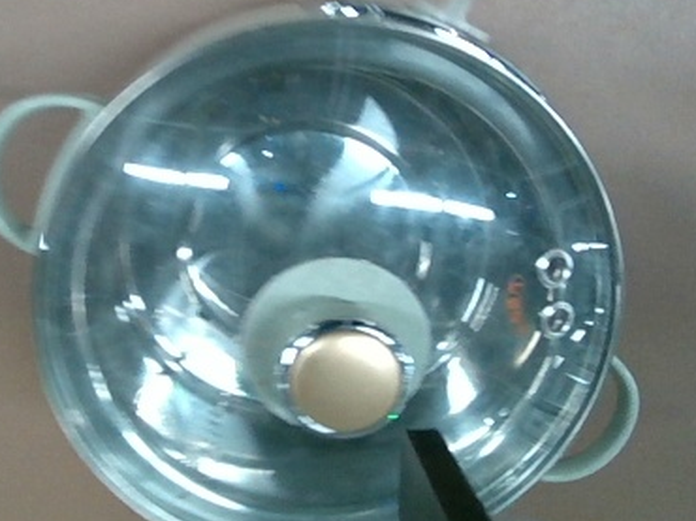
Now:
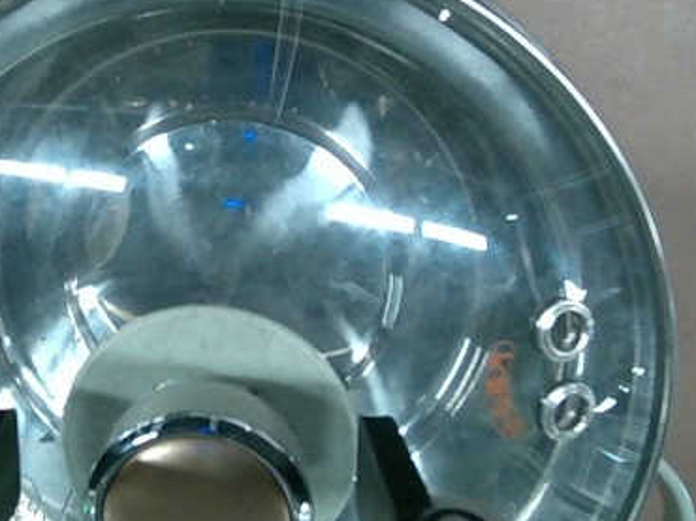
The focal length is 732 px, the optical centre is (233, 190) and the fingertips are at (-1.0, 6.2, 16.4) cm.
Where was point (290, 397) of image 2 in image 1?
[390, 312]
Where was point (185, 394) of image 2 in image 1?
[329, 310]
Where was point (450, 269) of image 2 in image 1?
[467, 232]
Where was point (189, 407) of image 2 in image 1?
[334, 316]
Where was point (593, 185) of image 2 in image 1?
[568, 173]
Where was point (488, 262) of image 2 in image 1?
[495, 226]
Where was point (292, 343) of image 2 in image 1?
[392, 279]
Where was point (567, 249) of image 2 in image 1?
[552, 217]
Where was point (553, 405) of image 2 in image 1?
[547, 316]
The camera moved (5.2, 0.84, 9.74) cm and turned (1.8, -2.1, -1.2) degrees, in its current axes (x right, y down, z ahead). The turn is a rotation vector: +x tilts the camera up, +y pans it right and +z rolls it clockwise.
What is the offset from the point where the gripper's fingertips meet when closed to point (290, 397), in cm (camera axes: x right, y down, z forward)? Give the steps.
In image 1: (390, 312)
Lens distortion: small
Without the rotation = (390, 312) rotated by (-1.8, 2.1, 1.2) degrees = (416, 341)
Disparity in x = 416 − 290 = 126 px
Pixels from centre = 416 − 233 = 183 px
Depth = (focal length × move right − pixels from centre × move ahead) / disparity = (732 × 5.2 − 183 × 9.74) / 126 = (3806.4 − 1782.42) / 126 = 2023.98 / 126 = 16.1 cm
Right of the camera = (x − centre x) × depth / focal length = (290 − 233) × 16.1 / 732 = 1.3 cm
Down from the camera = (y − centre y) × depth / focal length = (397 − 190) × 16.1 / 732 = 4.6 cm
Offset = (right, down, depth) − fingertips = (1.3, 4.6, 16.1) − (-1.0, 6.2, 16.4) = (2.3, -1.6, -0.3) cm
If I closed now, would that point be between the fingertips? maybe
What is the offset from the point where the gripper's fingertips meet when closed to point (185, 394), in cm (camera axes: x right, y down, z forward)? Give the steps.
In image 1: (329, 310)
Lens distortion: small
Without the rotation = (329, 310) rotated by (-1.8, 2.1, 1.2) degrees = (354, 337)
Disparity in x = 354 − 185 = 169 px
Pixels from centre = 354 − 233 = 121 px
Depth = (focal length × move right − pixels from centre × move ahead) / disparity = (732 × 5.2 − 121 × 9.74) / 169 = (3806.4 − 1178.54) / 169 = 2627.86 / 169 = 15.5 cm
Right of the camera = (x − centre x) × depth / focal length = (185 − 233) × 15.5 / 732 = -1.0 cm
Down from the camera = (y − centre y) × depth / focal length = (394 − 190) × 15.5 / 732 = 4.3 cm
Offset = (right, down, depth) − fingertips = (-1.0, 4.3, 15.5) − (-1.0, 6.2, 16.4) = (0.0, -1.9, -0.9) cm
If I closed now, would that point be between the fingertips? no
